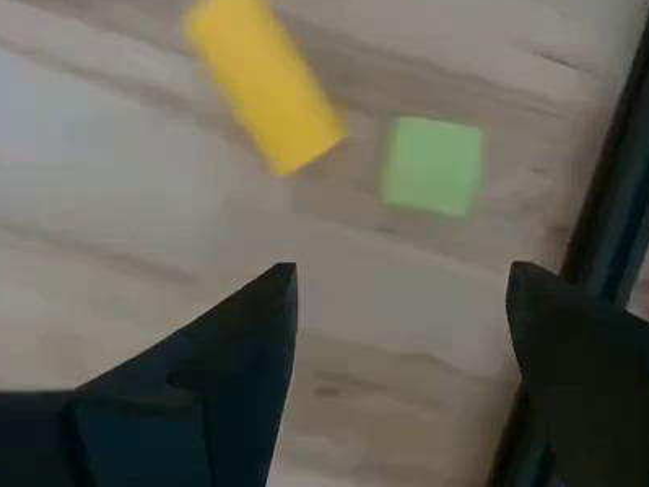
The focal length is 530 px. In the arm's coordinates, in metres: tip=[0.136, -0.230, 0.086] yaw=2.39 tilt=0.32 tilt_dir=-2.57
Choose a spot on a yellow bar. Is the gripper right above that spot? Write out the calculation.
Yellow bar: at (262, 100)
Going straight down, the gripper lands at: (360, 236)
Offset right in the picture ≈ -0.034 m
Offset up in the picture ≈ 0.049 m
Picture right, in the arm's axes = (cos(yaw), sin(yaw)) = (cos(2.39), sin(2.39)) = (-0.731, 0.683)
Picture up, in the arm's axes = (-sin(yaw), cos(yaw)) = (-0.683, -0.731)
Move = offset right × picture right + offset up × picture up = -0.034 × (-0.731, 0.683) + 0.049 × (-0.683, -0.731) = (-0.009, -0.059) m
New position = tip + move = (0.136, -0.230) + (-0.009, -0.059) = (0.127, -0.289) m
Distance to move = √((-0.009)² + (-0.059)²) = 0.060 m
Lined up (within 0.02 m)? 0.060 ≥ 0.02, so no
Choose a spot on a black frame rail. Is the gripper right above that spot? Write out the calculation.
Black frame rail: at (641, 145)
Going straight down, the gripper lands at: (360, 236)
Offset right in the picture ≈ 0.105 m
Offset up in the picture ≈ 0.035 m
Picture right, in the arm's axes = (cos(yaw), sin(yaw)) = (cos(2.39), sin(2.39)) = (-0.731, 0.683)
Picture up, in the arm's axes = (-sin(yaw), cos(yaw)) = (-0.683, -0.731)
Move = offset right × picture right + offset up × picture up = 0.105 × (-0.731, 0.683) + 0.035 × (-0.683, -0.731) = (-0.101, 0.046) m
New position = tip + move = (0.136, -0.230) + (-0.101, 0.046) = (0.035, -0.184) m
Distance to move = √((-0.101)² + 0.046²) = 0.111 m
Lined up (within 0.02 m)? 0.111 ≥ 0.02, so no
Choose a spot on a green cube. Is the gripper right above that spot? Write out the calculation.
Green cube: at (433, 166)
Going straight down, the gripper lands at: (360, 236)
Offset right in the picture ≈ 0.022 m
Offset up in the picture ≈ 0.026 m
Picture right, in the arm's axes = (cos(yaw), sin(yaw)) = (cos(2.39), sin(2.39)) = (-0.731, 0.683)
Picture up, in the arm's axes = (-sin(yaw), cos(yaw)) = (-0.683, -0.731)
Move = offset right × picture right + offset up × picture up = 0.022 × (-0.731, 0.683) + 0.026 × (-0.683, -0.731) = (-0.034, -0.004) m
New position = tip + move = (0.136, -0.230) + (-0.034, -0.004) = (0.102, -0.234) m
Distance to move = √((-0.034)² + (-0.004)²) = 0.034 m
Lined up (within 0.02 m)? 0.034 ≥ 0.02, so no
